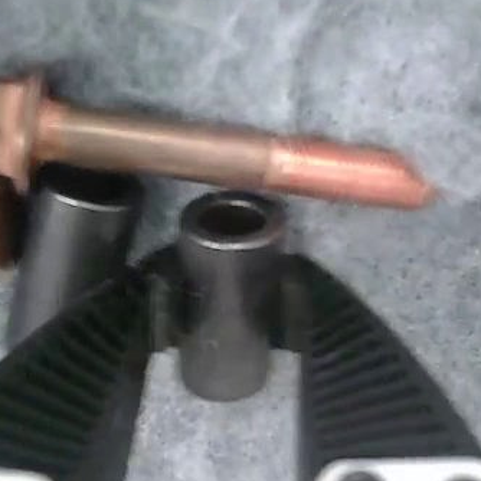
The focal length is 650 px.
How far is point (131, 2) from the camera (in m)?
0.101
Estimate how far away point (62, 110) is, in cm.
10.4
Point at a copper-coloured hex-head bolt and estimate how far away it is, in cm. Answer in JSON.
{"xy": [20, 128], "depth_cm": 10.1}
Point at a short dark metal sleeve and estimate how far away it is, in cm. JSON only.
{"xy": [84, 215], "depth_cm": 10.5}
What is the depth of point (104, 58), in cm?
10.4
